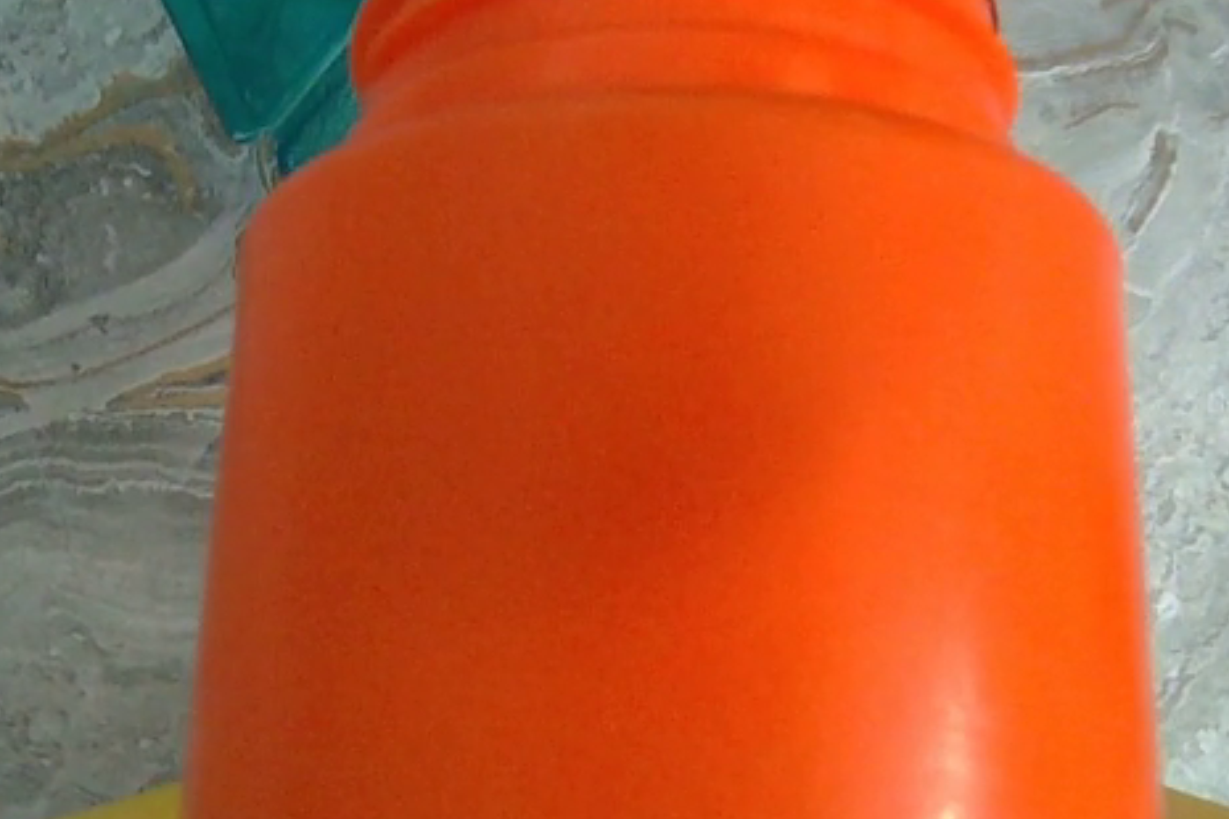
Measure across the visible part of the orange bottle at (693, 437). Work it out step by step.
Actual size ≈ 5.6 cm
Opposite edges: (228, 437), (1132, 437)
Size in the image = 1132 - 228 = 904 px
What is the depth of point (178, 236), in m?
0.142
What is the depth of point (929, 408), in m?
0.054
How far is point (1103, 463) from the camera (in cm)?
6.1
